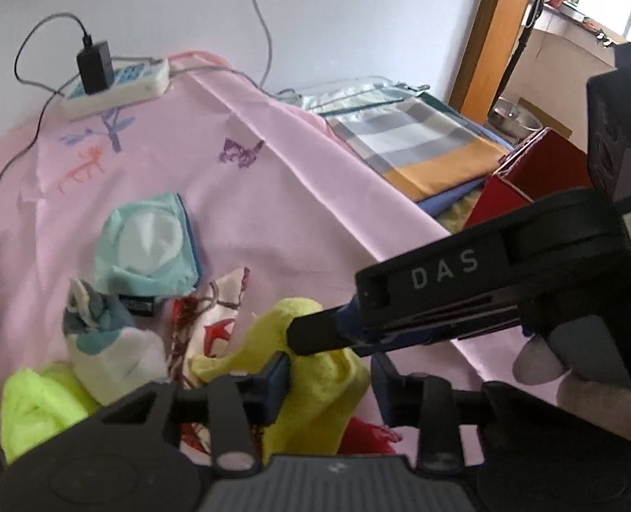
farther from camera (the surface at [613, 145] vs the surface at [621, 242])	surface at [613, 145]
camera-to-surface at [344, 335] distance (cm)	14
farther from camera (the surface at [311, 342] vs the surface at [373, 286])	surface at [311, 342]
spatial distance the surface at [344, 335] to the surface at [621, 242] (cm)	11
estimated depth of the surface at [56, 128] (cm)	38
